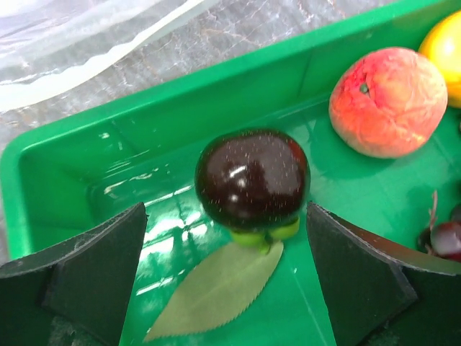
Q1. gripper pushed 8 centimetres where it points... still short of the green tray at (x=73, y=172)?
Options: No | Yes
A1. No

Q2. Distance between end-effector fingertips and the dark round plum at (x=253, y=172)?
A2. 2.7 centimetres.

Q3. Which way should I jog the tool to line it up with the green tray at (x=73, y=172), left or right?
Options: left | right
A3. left

